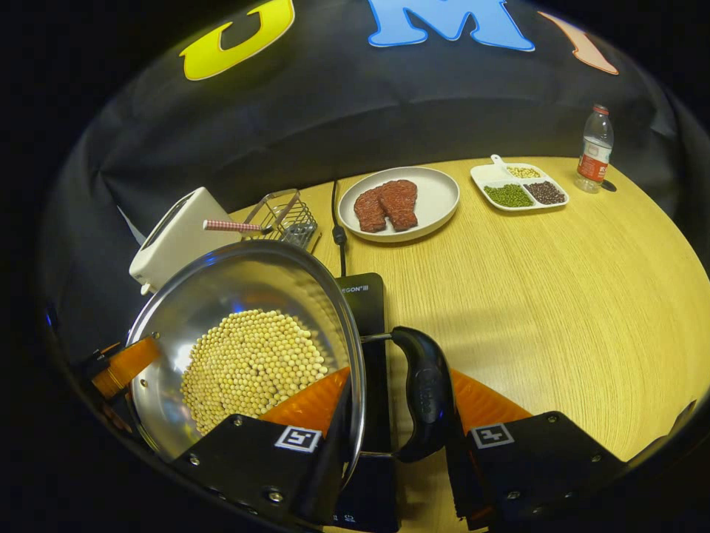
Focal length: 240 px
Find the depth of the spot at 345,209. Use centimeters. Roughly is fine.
The spot at 345,209 appears at a camera distance of 40cm.
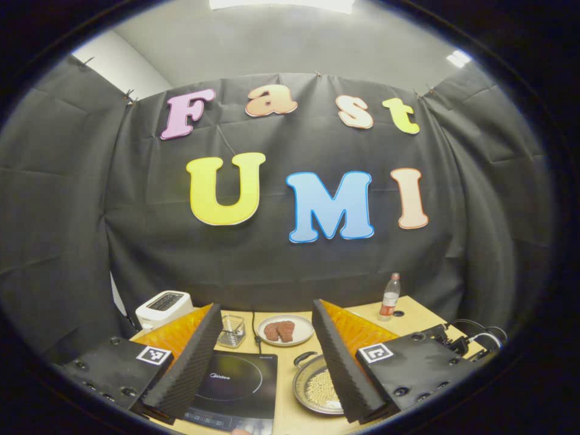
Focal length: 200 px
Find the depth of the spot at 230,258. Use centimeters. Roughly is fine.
The spot at 230,258 appears at a camera distance of 74cm.
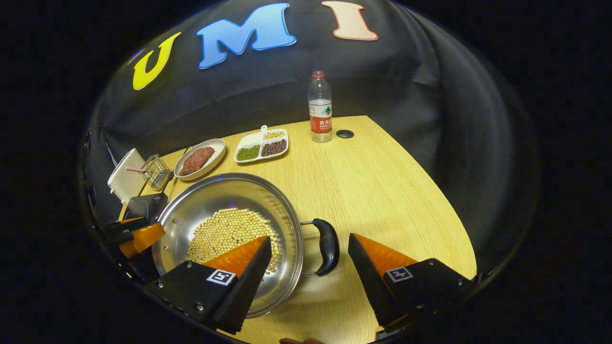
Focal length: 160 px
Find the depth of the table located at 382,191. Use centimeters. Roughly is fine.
The table located at 382,191 appears at a camera distance of 27cm.
